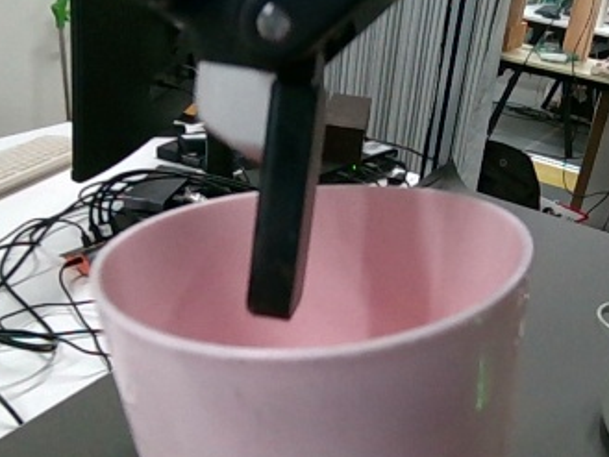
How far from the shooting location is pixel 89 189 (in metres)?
1.229

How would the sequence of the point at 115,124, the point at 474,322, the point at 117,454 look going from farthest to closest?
the point at 115,124 → the point at 117,454 → the point at 474,322

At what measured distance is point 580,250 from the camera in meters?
1.145

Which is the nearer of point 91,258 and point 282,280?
point 282,280

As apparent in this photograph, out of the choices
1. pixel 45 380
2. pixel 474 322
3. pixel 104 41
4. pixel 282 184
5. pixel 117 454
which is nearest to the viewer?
pixel 474 322

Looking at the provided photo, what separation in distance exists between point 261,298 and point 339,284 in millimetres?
22

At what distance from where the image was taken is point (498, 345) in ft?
0.306

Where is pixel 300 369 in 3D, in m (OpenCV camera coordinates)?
(0.000, 0.016, 0.082)

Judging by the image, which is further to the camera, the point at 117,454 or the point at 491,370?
the point at 117,454

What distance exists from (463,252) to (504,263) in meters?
0.013

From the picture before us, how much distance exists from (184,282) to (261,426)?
51 millimetres

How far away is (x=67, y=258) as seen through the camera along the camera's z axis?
99.4 centimetres

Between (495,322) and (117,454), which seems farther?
(117,454)

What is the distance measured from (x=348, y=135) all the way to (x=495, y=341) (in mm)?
1198

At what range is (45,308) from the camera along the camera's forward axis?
0.896 m

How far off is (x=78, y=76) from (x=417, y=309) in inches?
30.11

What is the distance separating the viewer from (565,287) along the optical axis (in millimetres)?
1017

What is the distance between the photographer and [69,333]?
849 mm

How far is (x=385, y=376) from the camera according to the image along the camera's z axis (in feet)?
0.274

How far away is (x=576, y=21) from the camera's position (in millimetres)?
2627

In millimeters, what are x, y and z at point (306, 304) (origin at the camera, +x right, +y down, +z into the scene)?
(1, 16, 149)

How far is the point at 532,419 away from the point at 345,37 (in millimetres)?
704

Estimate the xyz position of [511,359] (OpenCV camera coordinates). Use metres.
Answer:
(0.030, 0.019, 0.099)
